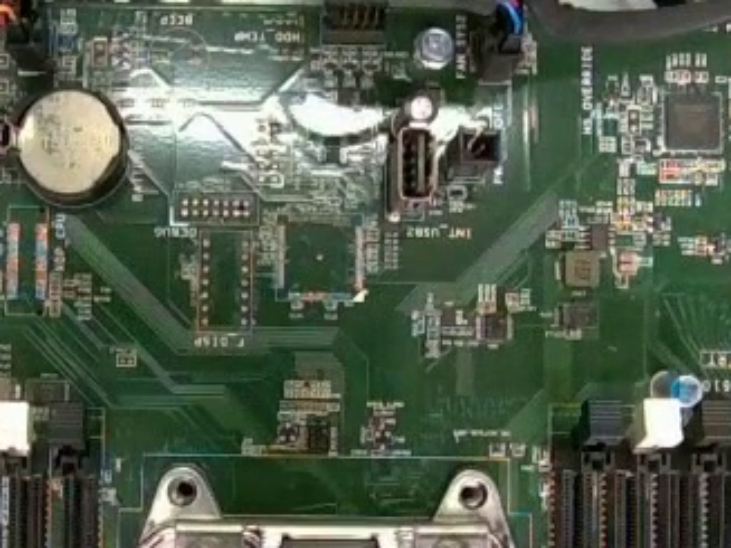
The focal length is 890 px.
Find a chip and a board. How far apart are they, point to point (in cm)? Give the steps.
Chip: pixel (689, 115), depth ≈ 17.5 cm
Board: pixel (276, 327), depth ≈ 17.3 cm
Offset across the image ≈ 9.3 cm
Depth offset = 17.5 - 17.3 = 0.2 cm
Straight-line distance = √(offset across the image² + depth offset²) = √(9.3² + 0.2²) = 9.3 cm
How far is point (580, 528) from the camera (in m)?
0.170
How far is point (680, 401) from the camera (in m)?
0.164
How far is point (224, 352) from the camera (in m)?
0.172
